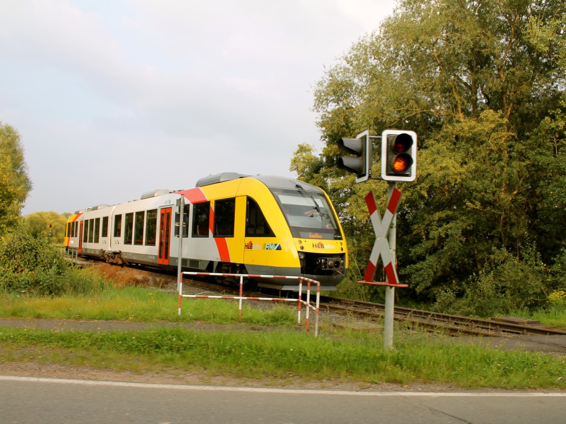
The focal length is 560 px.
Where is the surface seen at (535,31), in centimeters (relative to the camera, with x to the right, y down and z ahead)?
(887, -634, 1965)

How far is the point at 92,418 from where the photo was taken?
4777 millimetres

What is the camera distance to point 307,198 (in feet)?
54.5

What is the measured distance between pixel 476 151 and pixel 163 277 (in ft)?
45.1

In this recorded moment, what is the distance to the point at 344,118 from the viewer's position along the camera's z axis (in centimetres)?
2984

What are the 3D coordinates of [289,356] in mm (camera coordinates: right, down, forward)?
(85, 1805, 6977)

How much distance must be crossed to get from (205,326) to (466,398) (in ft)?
16.4

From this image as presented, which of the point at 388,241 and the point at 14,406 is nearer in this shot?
the point at 14,406

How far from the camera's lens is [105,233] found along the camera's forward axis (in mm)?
32346

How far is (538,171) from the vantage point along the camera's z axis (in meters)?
22.3

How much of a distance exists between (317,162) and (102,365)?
30484 mm

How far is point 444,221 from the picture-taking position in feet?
78.9

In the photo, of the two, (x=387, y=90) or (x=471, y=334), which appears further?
(x=387, y=90)

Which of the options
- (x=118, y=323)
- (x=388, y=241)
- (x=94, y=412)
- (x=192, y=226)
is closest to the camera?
(x=94, y=412)

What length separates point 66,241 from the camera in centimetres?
4645

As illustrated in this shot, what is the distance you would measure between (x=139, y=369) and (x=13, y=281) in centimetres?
1051

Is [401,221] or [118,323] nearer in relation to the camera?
[118,323]

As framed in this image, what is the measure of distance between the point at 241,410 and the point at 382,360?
7.78 ft

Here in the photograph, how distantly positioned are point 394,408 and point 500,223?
19.2 m

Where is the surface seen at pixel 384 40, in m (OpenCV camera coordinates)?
(4.89, -8.23, 26.89)

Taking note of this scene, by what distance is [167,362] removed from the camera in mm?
6969

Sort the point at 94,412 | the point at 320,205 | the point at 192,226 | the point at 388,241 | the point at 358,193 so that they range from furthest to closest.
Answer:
1. the point at 358,193
2. the point at 192,226
3. the point at 320,205
4. the point at 388,241
5. the point at 94,412

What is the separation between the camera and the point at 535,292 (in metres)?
18.5
